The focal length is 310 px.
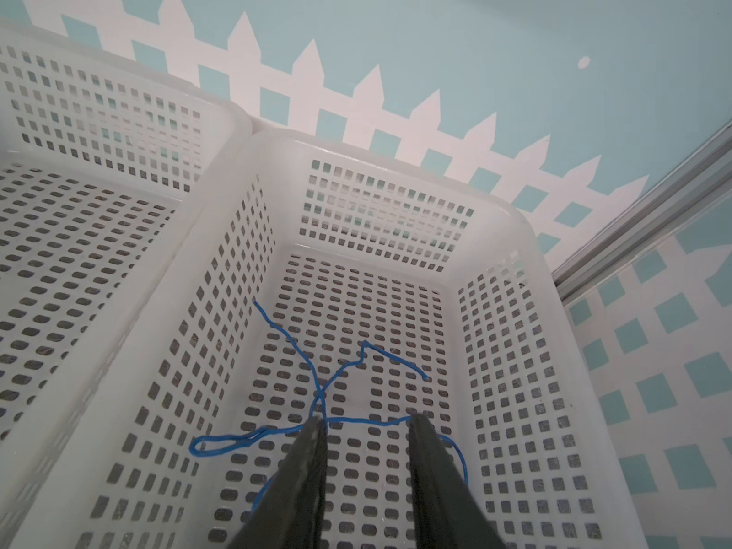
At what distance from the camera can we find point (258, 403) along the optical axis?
0.766 feet

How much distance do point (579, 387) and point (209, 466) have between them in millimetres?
243

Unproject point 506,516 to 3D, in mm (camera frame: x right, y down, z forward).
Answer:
(96, 154, 215)

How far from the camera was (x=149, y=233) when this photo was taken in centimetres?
28.3

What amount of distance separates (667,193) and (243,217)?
41.4cm

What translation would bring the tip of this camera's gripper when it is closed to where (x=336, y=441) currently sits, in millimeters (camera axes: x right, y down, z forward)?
(-22, 71, 141)

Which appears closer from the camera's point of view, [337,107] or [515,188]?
[337,107]

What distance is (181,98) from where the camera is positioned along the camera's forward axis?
10.07 inches

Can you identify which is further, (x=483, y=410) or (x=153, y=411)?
(x=483, y=410)

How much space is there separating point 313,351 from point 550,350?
185mm

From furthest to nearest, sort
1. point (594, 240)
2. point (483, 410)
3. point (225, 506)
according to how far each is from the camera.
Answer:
point (594, 240)
point (483, 410)
point (225, 506)

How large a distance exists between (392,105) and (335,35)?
0.075m

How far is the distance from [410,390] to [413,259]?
128mm

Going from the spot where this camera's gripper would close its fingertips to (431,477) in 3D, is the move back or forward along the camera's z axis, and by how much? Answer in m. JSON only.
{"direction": "back", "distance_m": 0.021}

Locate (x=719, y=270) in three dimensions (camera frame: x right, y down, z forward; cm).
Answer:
(32.6, -0.4, 28.0)

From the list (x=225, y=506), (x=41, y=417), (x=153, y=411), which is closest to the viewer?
(x=41, y=417)

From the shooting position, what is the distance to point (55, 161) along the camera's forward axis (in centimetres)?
29.4

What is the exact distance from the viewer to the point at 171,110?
0.862ft

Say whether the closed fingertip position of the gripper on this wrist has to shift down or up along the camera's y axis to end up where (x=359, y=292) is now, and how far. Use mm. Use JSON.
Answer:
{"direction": "up", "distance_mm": 30}

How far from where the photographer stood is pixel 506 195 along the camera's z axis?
0.355 metres

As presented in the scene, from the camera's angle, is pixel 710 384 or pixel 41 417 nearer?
pixel 41 417

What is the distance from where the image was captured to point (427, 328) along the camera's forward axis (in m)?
0.315

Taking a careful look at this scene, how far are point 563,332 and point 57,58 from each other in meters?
0.441

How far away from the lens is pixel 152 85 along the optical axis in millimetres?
252

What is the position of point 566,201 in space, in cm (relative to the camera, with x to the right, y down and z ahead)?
(23.3, -8.0, 35.2)

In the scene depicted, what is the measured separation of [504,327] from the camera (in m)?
0.268

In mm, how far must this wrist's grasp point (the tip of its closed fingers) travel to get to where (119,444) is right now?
106
